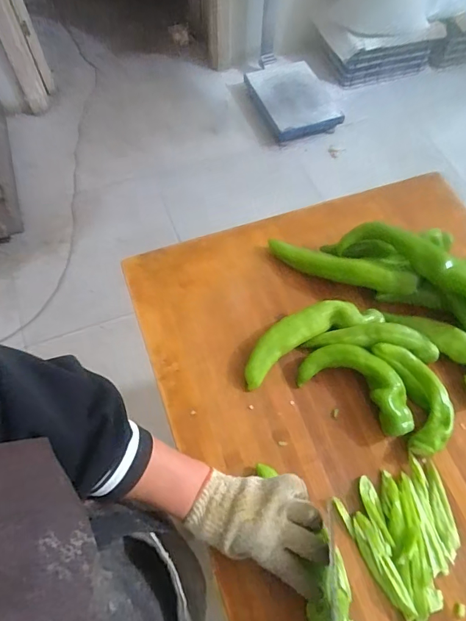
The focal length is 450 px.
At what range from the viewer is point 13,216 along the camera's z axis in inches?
60.59

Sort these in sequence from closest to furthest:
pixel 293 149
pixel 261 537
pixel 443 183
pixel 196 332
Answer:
1. pixel 261 537
2. pixel 196 332
3. pixel 443 183
4. pixel 293 149

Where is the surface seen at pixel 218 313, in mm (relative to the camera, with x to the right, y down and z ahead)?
(-21, 5, 641)

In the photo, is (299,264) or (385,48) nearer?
(299,264)

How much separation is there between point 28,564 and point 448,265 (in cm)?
53.7

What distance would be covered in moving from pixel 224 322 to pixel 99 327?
0.980m

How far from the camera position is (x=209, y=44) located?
93.58 inches

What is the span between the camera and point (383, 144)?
1.948 metres

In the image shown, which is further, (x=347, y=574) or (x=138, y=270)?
(x=138, y=270)

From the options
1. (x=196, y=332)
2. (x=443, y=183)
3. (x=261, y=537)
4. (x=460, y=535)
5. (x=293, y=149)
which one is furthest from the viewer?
(x=293, y=149)

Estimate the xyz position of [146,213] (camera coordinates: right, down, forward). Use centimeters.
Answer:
(-35.3, -39.5, 180.9)

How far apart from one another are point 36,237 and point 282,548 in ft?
5.128

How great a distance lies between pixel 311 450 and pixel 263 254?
0.291 metres

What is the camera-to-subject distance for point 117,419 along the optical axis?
38.5 cm

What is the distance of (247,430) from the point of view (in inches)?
21.73

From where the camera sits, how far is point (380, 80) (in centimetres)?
213.6

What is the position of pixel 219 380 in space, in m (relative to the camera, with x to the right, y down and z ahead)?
(-0.018, 0.092, 0.584)

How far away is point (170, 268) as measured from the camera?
26.08 inches

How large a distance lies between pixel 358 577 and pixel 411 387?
0.223 m

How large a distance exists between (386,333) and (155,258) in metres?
0.343

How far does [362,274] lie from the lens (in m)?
0.611

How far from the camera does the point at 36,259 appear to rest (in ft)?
5.387

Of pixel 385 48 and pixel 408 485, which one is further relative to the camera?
pixel 385 48
